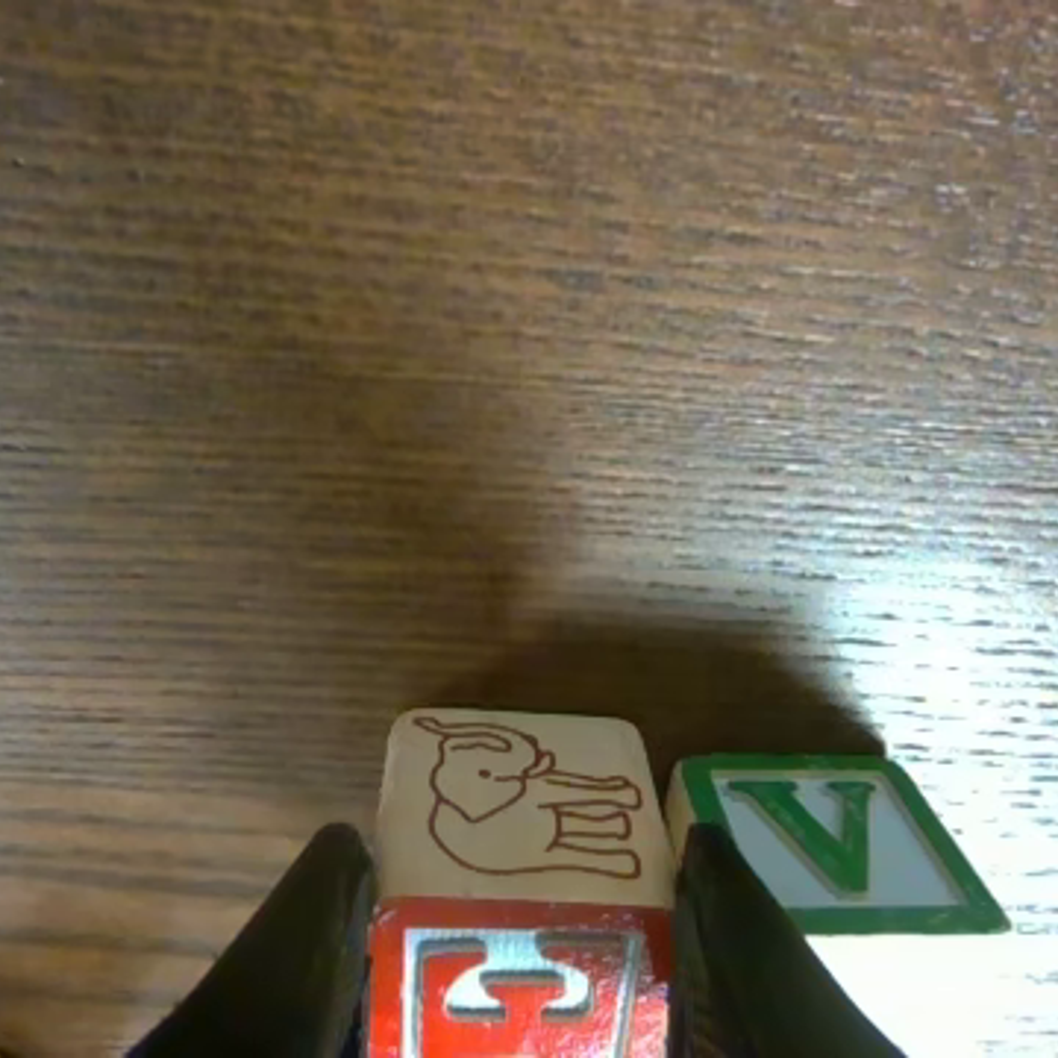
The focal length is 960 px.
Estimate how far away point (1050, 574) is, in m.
0.114
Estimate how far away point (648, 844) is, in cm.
9.3
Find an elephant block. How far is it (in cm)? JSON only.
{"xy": [518, 812], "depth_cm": 9.6}
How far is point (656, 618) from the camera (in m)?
0.112
